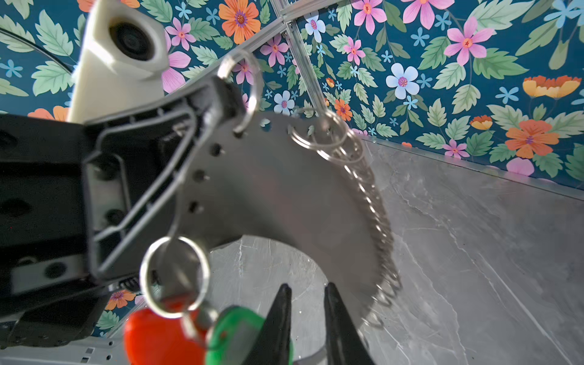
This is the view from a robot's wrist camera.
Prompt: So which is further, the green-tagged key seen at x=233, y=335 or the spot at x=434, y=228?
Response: the spot at x=434, y=228

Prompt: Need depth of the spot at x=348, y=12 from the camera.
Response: approx. 19.6 in

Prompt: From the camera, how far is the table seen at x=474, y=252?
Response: approx. 14.8 in

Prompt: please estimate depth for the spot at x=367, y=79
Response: approx. 23.2 in

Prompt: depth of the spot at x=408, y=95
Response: approx. 20.9 in

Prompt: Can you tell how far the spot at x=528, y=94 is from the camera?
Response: approx. 14.0 in

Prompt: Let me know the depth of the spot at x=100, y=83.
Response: approx. 4.3 in

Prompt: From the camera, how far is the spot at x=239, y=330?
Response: approx. 2.7 in

